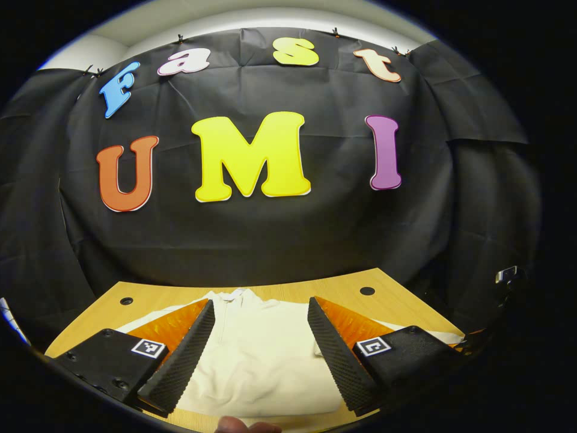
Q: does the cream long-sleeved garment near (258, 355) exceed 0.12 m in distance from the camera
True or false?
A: True.
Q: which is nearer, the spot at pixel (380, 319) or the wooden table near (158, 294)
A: Going with the spot at pixel (380, 319).
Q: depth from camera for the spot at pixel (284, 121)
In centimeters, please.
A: 52.7 cm, roughly.
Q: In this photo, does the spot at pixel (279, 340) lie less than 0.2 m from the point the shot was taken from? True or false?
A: False.
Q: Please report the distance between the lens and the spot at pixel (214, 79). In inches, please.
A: About 18.6 in.
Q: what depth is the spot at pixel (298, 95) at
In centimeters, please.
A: Depth: 52.7 cm.
